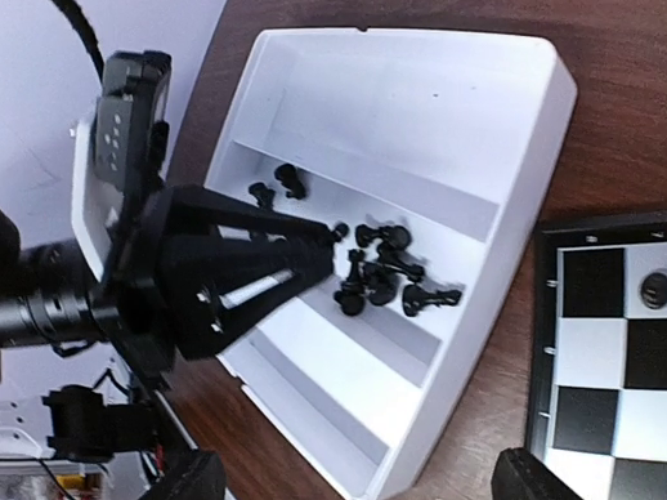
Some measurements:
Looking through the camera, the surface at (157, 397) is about 508 millimeters away.
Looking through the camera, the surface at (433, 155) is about 261 millimeters away.
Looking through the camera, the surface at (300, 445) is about 259 millimeters away.
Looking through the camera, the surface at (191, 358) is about 202 millimeters away.
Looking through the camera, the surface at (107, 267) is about 170 millimeters away.
